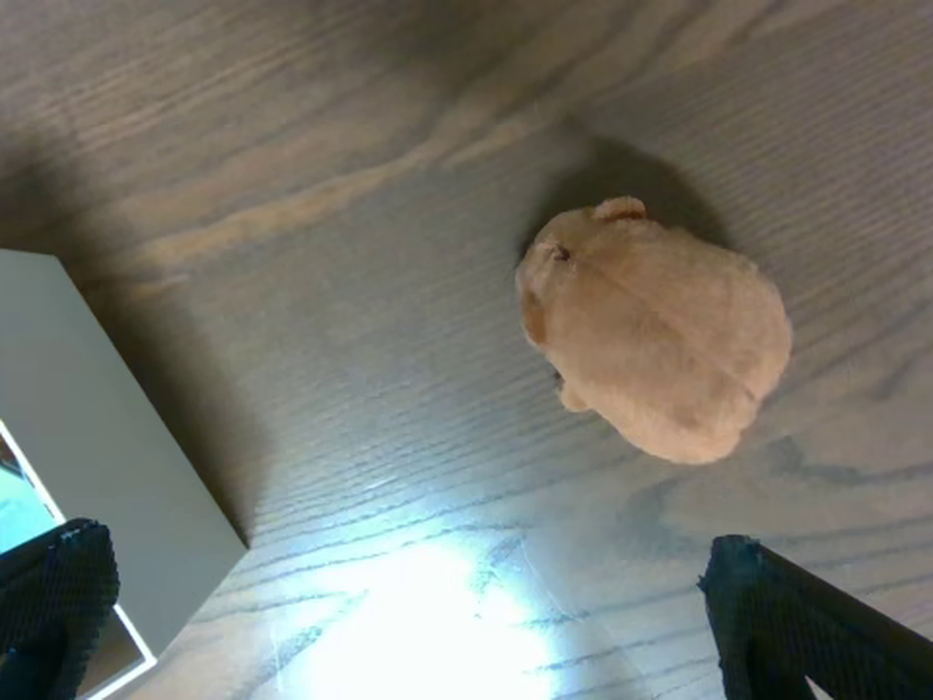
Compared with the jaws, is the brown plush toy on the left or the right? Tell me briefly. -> Right.
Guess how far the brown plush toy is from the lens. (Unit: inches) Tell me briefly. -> Somewhere near 8.8 inches.
